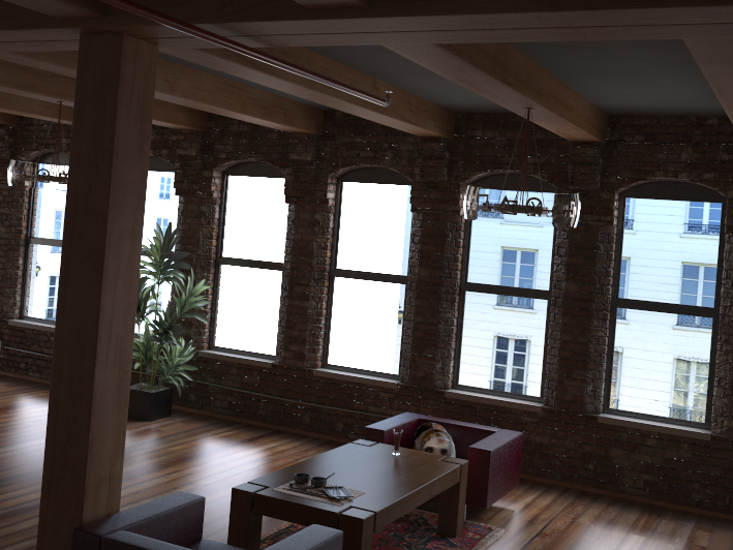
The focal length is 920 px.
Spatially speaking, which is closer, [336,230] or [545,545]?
[545,545]

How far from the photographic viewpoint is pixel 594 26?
3690 millimetres

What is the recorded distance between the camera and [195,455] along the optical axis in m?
8.47

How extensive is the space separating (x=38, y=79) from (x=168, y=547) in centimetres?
496

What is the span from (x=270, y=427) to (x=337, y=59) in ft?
15.2

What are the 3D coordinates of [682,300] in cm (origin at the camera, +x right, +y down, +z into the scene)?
(281, 22, 817)

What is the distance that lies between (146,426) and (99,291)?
506cm

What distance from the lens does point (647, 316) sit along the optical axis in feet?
27.2

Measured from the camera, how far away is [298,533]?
4785 mm

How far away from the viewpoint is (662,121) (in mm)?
7997

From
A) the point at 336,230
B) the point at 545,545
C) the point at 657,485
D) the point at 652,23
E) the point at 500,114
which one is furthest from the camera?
the point at 336,230

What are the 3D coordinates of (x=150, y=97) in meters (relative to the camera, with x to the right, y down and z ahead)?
(-1.15, -0.95, 4.84)

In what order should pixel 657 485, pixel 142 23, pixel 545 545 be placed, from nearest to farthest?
pixel 142 23 < pixel 545 545 < pixel 657 485

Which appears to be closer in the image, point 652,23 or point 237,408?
point 652,23

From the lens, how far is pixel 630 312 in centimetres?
835

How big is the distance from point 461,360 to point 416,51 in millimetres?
4865

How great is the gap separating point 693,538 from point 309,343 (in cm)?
415

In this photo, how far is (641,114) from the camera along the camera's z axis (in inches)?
315

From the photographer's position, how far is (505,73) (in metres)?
5.51

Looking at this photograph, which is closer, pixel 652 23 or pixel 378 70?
pixel 652 23

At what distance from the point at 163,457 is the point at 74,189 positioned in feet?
13.6

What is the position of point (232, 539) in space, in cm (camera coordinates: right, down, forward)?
(-81, 160, 565)

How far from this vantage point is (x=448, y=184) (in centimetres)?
887
